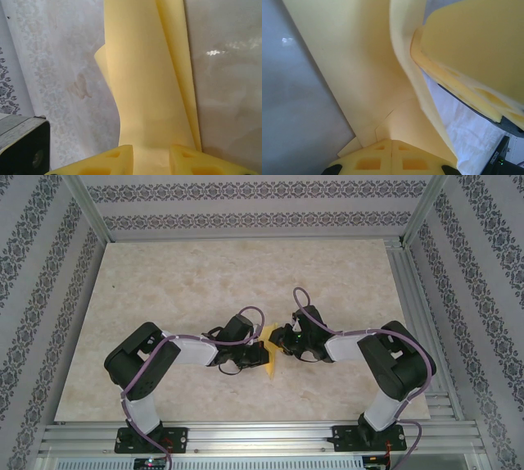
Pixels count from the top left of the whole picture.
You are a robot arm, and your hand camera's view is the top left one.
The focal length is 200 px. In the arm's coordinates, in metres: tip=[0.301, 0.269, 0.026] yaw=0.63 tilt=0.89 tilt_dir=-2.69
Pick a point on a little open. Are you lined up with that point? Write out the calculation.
Little open: at (151, 150)
Where the gripper would land if lowered straight down: (160, 149)
Gap right in the picture ~ -0.006 m
Gap up in the picture ~ -0.004 m
Picture right, in the arm's axes = (cos(yaw), sin(yaw)) = (cos(0.63), sin(0.63)) = (0.808, 0.589)
Picture up, in the arm's axes = (-sin(yaw), cos(yaw)) = (-0.589, 0.808)
Move = gap right * picture right + gap up * picture up = -0.006 * (0.808, 0.589) + (-0.004) * (-0.589, 0.808) = (-0.002, -0.007) m
New position = tip + move = (0.301, 0.269) + (-0.002, -0.007) = (0.299, 0.262) m
Length of the move = sqrt((-0.002)**2 + (-0.007)**2) = 0.007 m
Lined up (within 0.02 m)? 0.007 < 0.02, so yes
